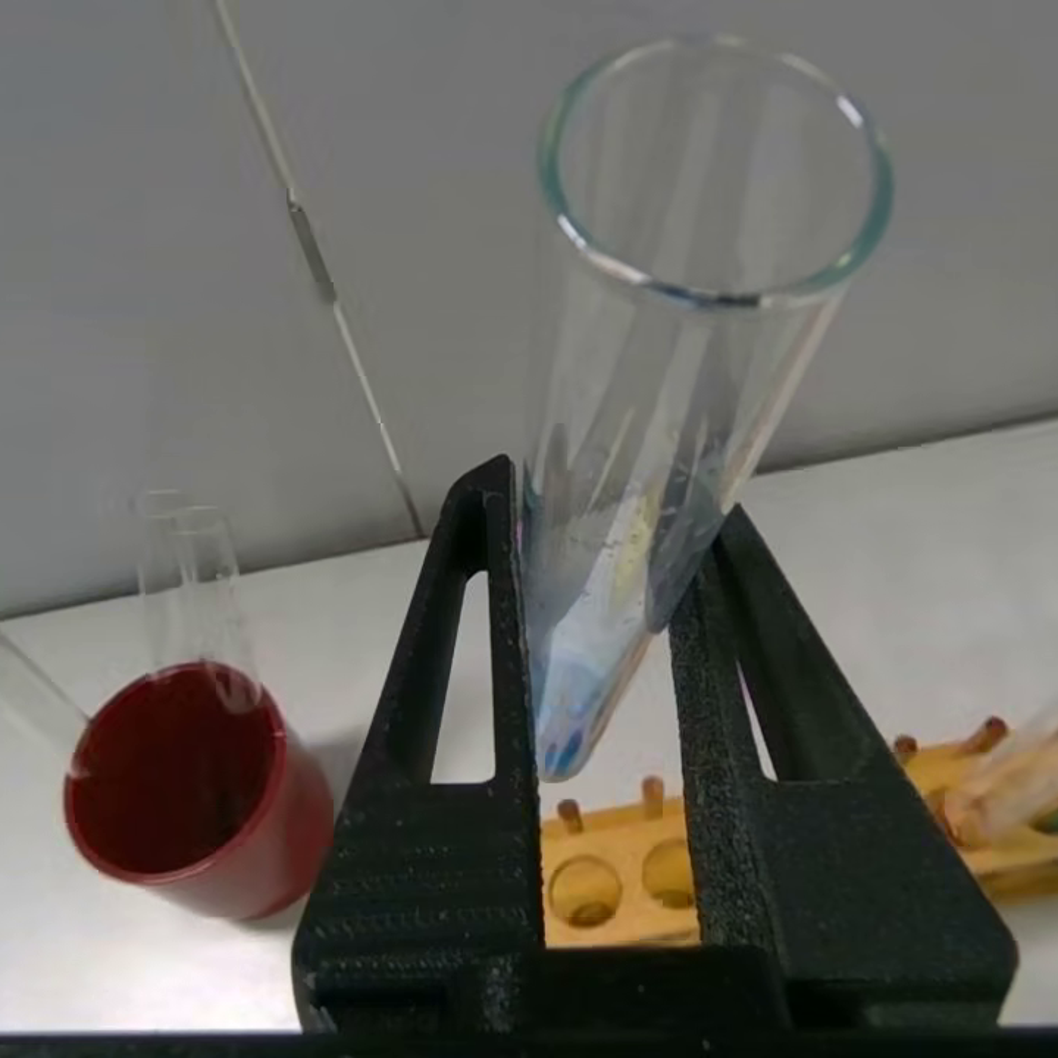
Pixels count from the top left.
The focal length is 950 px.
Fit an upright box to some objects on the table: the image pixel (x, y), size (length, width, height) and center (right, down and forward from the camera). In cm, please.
- red cup: [194, 789]; [8.3, 8.1, 9.4]; [-12.4, 11.1, 38.2] cm

